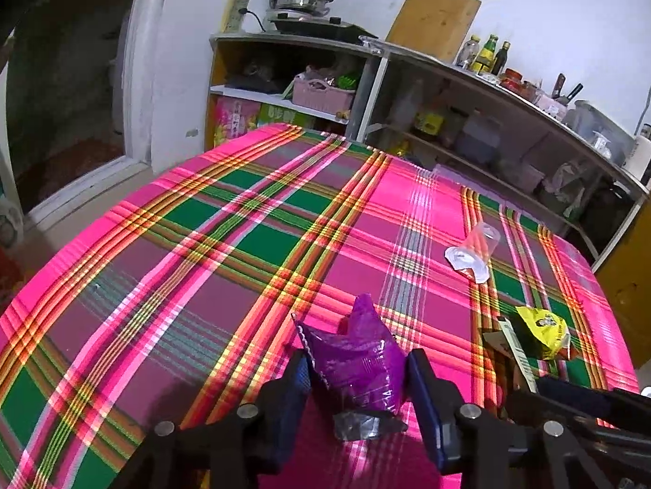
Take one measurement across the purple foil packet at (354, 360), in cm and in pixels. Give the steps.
Actual span ≈ 3.5 cm
Edge pixels: (319, 376), (396, 342)
Apparent span = √((396 - 319)² + (376 - 342)²) = 84 px
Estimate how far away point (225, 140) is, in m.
1.079
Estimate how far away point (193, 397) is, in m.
0.112
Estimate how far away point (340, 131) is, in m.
0.928
